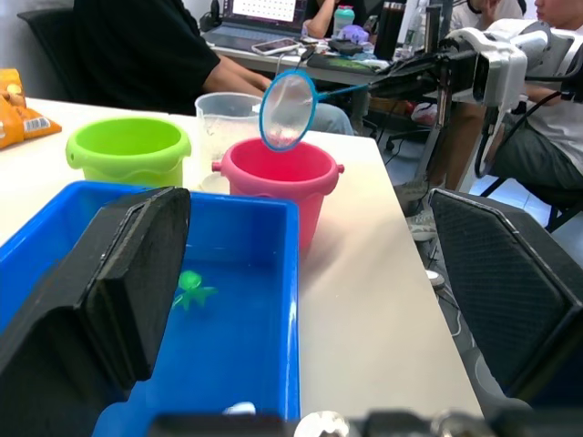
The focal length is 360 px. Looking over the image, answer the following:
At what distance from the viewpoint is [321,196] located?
12.75 inches

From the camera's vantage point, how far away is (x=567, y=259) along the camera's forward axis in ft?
0.20

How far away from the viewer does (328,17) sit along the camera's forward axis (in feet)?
4.69

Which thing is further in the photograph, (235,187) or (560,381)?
(235,187)

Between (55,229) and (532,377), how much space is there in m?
0.29

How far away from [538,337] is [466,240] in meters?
0.03

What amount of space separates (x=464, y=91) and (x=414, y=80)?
0.05 m

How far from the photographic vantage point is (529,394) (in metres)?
0.06

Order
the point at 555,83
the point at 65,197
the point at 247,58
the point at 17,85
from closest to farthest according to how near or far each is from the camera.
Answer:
the point at 65,197, the point at 555,83, the point at 17,85, the point at 247,58

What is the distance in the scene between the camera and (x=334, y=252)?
0.37m

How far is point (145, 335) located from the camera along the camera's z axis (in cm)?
6.6

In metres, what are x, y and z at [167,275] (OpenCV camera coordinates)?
(-0.027, 0.012, 0.079)

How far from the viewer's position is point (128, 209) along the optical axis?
0.231 feet

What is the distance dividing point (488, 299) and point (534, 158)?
54.26 inches

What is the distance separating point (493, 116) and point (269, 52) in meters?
0.99

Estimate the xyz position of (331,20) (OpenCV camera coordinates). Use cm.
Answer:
(17.1, -82.3, 145.7)

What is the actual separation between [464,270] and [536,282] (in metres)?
0.02

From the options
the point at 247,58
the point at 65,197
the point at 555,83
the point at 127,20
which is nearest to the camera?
the point at 65,197

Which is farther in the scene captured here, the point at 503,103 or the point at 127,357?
the point at 503,103

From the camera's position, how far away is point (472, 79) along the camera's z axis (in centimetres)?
31.1

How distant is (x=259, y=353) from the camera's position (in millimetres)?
240

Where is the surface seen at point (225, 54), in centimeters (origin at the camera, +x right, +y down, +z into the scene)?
(-20.7, -53.3, 114.0)

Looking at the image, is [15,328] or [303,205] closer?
[15,328]
